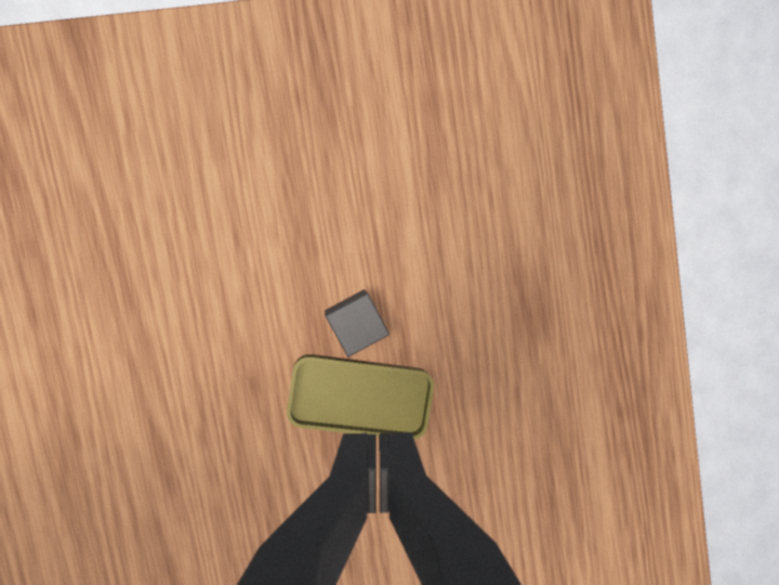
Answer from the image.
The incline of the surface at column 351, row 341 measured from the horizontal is 0 degrees.
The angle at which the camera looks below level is 81 degrees.
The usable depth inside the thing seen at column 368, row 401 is 0.3 inches.
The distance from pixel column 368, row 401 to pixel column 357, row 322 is 2.7 inches.
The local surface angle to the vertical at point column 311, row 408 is 90 degrees.
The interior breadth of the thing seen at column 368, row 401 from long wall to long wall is 1.7 inches.
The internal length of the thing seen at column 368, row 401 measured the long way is 3.7 inches.
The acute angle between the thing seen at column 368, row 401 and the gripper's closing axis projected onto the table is 9 degrees.
